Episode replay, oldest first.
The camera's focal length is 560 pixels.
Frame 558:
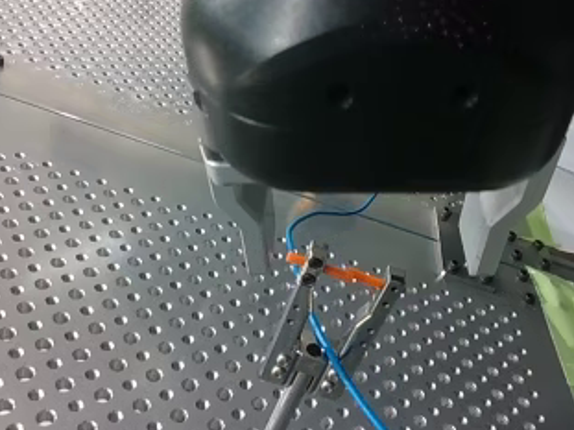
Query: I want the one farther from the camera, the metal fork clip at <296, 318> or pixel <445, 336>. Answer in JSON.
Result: {"value": "pixel <445, 336>"}
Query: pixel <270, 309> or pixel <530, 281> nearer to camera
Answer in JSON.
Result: {"value": "pixel <270, 309>"}
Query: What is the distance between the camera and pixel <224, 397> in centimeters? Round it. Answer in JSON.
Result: {"value_cm": 32}
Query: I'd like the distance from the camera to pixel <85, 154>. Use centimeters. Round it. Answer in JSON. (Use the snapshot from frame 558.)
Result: {"value_cm": 45}
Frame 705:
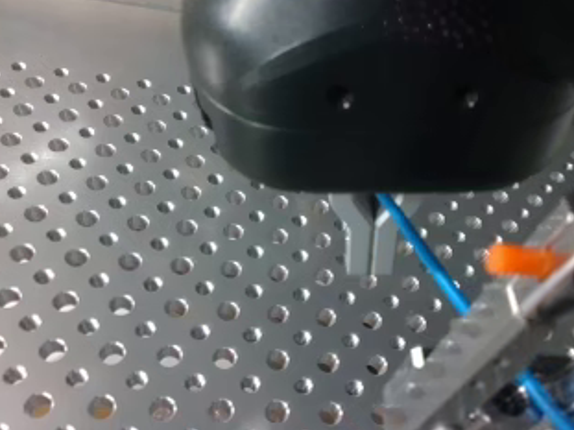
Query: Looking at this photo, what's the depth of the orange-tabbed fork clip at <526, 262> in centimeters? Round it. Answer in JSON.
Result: {"value_cm": 6}
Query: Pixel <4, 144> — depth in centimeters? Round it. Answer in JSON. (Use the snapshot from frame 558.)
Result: {"value_cm": 43}
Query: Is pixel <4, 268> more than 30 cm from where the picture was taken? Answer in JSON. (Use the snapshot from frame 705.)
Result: {"value": false}
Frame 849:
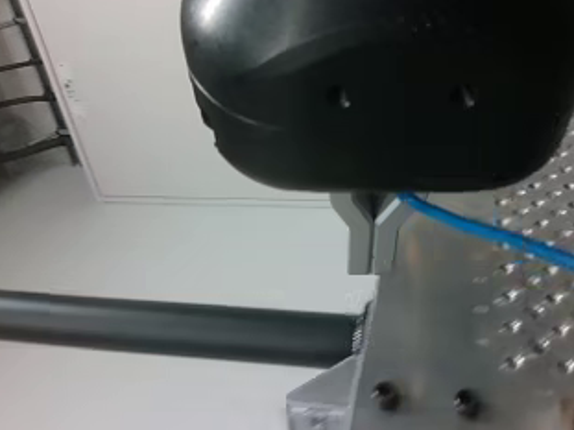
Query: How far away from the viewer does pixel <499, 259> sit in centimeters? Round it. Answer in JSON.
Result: {"value_cm": 28}
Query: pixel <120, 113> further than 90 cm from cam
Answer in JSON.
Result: {"value": true}
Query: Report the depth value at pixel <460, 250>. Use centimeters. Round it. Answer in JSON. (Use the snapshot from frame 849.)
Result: {"value_cm": 29}
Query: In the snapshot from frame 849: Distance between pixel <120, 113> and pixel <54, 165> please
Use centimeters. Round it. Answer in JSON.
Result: {"value_cm": 55}
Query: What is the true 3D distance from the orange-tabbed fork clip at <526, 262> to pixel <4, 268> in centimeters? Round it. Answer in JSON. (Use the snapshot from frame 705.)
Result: {"value_cm": 21}
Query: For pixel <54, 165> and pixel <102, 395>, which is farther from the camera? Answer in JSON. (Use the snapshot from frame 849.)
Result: {"value": "pixel <54, 165>"}
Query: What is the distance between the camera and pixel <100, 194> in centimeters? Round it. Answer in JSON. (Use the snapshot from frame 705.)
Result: {"value_cm": 25}
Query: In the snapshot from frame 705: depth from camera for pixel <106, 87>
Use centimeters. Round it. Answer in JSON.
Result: {"value_cm": 29}
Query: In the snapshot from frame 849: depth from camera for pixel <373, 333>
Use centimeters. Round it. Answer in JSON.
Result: {"value_cm": 25}
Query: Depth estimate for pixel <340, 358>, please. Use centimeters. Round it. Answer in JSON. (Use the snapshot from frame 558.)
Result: {"value_cm": 19}
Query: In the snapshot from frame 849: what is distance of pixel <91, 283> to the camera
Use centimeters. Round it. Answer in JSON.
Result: {"value_cm": 140}
